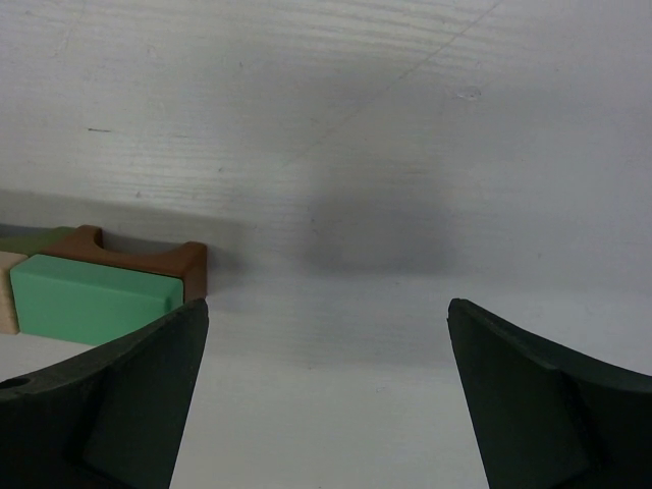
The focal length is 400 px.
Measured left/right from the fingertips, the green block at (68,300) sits 9.4 cm left.
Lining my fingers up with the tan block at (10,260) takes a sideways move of 11.6 cm left.
